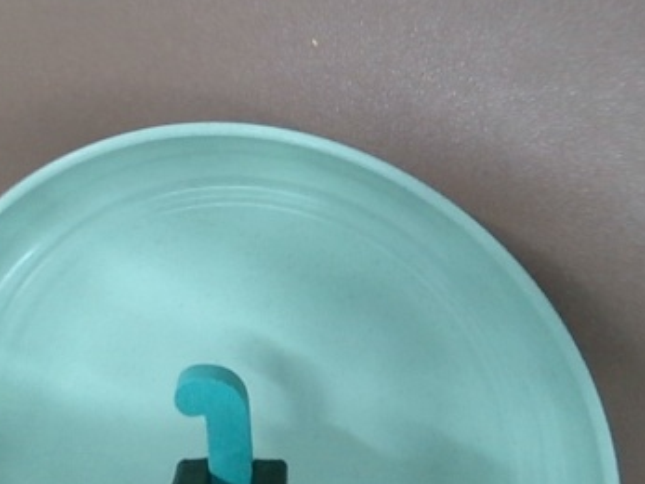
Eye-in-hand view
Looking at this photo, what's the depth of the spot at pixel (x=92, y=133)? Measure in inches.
7.9 inches.
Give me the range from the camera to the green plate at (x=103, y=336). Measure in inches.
8.0 inches, roughly.
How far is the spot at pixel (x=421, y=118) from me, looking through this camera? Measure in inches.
Looks like 7.4 inches.
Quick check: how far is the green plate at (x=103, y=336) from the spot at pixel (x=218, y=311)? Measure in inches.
About 1.4 inches apart.
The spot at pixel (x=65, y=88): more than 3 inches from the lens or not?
yes
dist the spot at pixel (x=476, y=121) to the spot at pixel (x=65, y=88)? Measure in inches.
4.5 inches or so.
